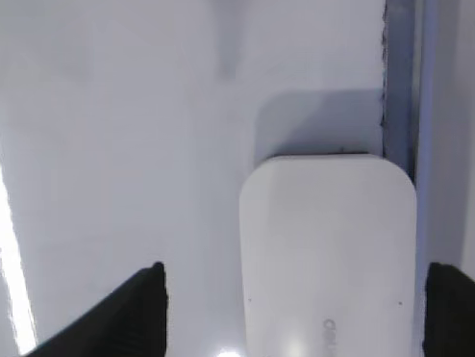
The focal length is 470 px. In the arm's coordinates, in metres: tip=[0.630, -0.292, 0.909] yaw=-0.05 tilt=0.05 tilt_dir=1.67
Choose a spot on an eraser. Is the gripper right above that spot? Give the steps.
Eraser: pixel (326, 303)
Where the gripper would land: (293, 225)
Error right in the picture ≈ 0.012 m
Error up in the picture ≈ -0.029 m
Picture right, in the arm's axes = (cos(yaw), sin(yaw)) = (cos(-0.05), sin(-0.05)) = (0.999, -0.050)
Picture up, in the arm's axes = (-sin(yaw), cos(yaw)) = (0.050, 0.999)
Move = error right × picture right + error up × picture up = 0.012 × (0.999, -0.050) + (-0.029) × (0.050, 0.999) = (0.011, -0.030) m
Goal = tip + move = (0.630, -0.292) + (0.011, -0.030) = (0.641, -0.322) m
Length of the move = √(0.011² + (-0.030)²) = 0.032 m
Lined up (within 0.02 m)? 0.032 ≥ 0.02, so no
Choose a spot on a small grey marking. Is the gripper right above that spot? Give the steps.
Small grey marking: pixel (328, 327)
Where the gripper would land: (293, 225)
Error right in the picture ≈ 0.013 m
Error up in the picture ≈ -0.039 m
Picture right, in the arm's axes = (cos(yaw), sin(yaw)) = (cos(-0.05), sin(-0.05)) = (0.999, -0.050)
Picture up, in the arm's axes = (-sin(yaw), cos(yaw)) = (0.050, 0.999)
Move = error right × picture right + error up × picture up = 0.013 × (0.999, -0.050) + (-0.039) × (0.050, 0.999) = (0.011, -0.040) m
Goal = tip + move = (0.630, -0.292) + (0.011, -0.040) = (0.641, -0.332) m
Length of the move = √(0.011² + (-0.040)²) = 0.041 m
Lined up (within 0.02 m)? 0.041 ≥ 0.02, so no
